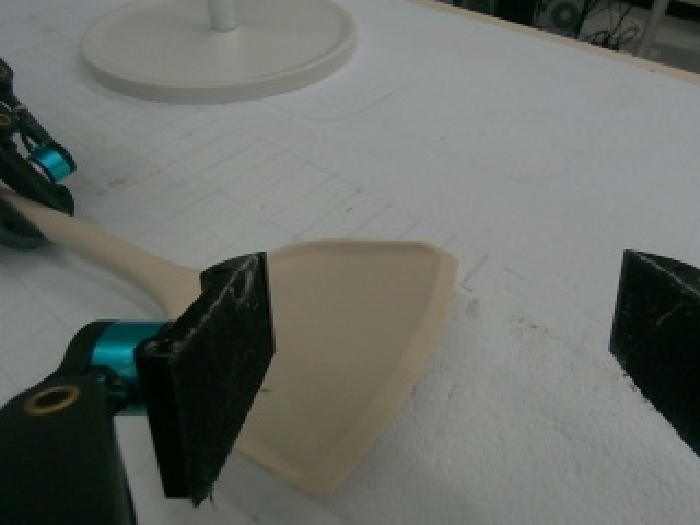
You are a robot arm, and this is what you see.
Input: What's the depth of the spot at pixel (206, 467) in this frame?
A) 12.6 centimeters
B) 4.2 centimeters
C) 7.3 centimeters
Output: C
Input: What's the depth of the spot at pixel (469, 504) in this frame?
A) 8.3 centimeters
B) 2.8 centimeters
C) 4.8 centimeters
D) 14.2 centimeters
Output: D
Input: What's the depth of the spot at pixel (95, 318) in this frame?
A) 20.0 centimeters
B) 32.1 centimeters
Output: A
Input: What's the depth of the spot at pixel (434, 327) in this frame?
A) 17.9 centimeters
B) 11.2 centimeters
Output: A
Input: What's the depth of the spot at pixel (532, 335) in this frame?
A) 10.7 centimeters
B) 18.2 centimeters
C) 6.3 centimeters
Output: B
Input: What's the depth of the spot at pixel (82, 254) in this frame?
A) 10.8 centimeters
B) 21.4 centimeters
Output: B
